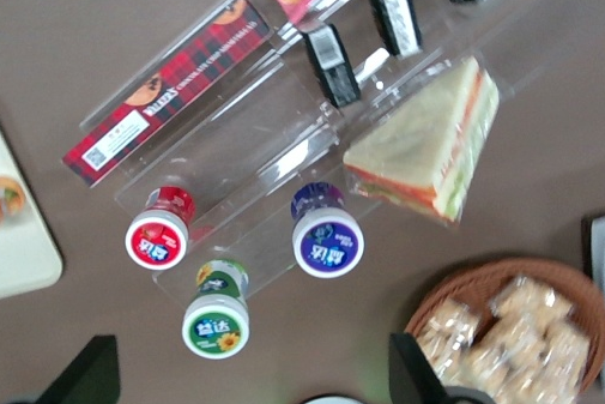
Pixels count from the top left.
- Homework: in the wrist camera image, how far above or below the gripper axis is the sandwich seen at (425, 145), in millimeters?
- 54 millimetres up.
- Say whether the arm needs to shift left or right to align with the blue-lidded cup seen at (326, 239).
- Right.
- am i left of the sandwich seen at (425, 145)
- Yes.
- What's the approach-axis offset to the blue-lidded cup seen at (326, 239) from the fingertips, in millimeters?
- 201 millimetres.
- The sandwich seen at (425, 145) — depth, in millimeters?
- 343 millimetres.
